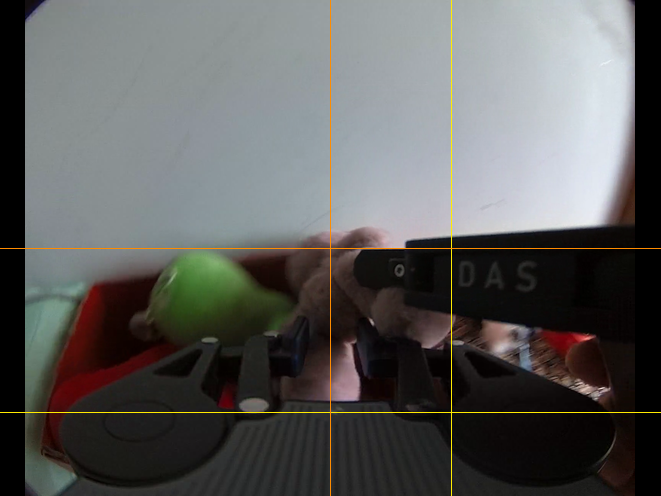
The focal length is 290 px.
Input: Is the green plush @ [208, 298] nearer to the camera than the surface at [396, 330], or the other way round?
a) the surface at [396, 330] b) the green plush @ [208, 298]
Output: a)
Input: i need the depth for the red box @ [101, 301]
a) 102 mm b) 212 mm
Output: b)
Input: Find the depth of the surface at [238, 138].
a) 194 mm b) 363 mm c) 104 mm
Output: a)
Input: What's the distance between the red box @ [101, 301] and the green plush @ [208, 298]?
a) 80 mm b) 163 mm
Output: b)
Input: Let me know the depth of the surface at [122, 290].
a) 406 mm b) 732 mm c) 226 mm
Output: c)
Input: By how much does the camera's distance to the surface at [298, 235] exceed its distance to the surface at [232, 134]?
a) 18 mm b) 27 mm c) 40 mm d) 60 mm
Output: d)
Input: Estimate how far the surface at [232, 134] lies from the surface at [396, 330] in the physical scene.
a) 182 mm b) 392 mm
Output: a)
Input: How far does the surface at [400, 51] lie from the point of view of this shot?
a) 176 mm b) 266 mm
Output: a)
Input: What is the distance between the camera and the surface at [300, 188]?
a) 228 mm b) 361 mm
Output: a)
